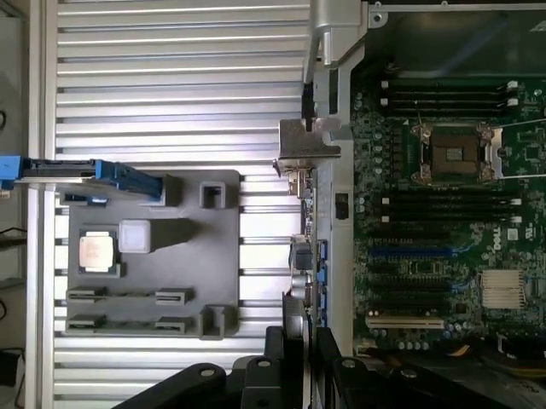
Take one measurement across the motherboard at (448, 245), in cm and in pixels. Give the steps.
Real size ≈ 30.7 cm
Edge pixels: (448, 79), (448, 339)
Size in pixels = 339 - 79 = 260 px
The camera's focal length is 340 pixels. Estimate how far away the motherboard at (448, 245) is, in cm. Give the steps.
Depth = focal length * real size / size in pixels = 340 * 30.7 / 260 = 40.1 cm
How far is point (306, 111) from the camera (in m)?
0.41
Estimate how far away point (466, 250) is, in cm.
39.4
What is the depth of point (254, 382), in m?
0.09
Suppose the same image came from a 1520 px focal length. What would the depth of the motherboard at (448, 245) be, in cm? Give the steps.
Depth = focal length * real size / size in pixels = 1520 * 30.7 / 260 = 179.5 cm
